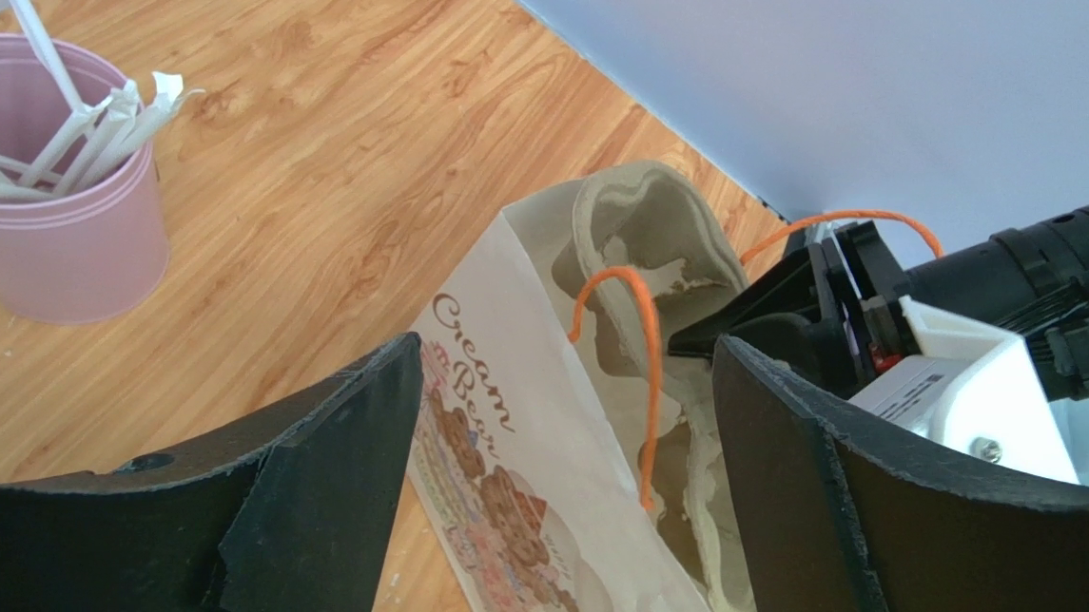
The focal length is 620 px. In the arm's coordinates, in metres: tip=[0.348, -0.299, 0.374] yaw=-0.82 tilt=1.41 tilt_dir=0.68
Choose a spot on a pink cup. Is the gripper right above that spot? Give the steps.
Pink cup: pixel (68, 254)
Where the gripper would land: (354, 528)
Gap right in the picture ≈ -0.189 m
Gap up in the picture ≈ 0.117 m
Picture right, in the arm's axes = (cos(yaw), sin(yaw)) = (cos(-0.82), sin(-0.82)) = (0.682, -0.731)
Picture up, in the arm's axes = (-sin(yaw), cos(yaw)) = (0.731, 0.682)
Move = gap right × picture right + gap up × picture up = -0.189 × (0.682, -0.731) + 0.117 × (0.731, 0.682) = (-0.043, 0.218) m
New position = tip + move = (0.348, -0.299) + (-0.043, 0.218) = (0.305, -0.081) m
Length of the move = √((-0.043)² + 0.218²) = 0.222 m
Lined up (within 0.02 m)? 0.222 ≥ 0.02, so no
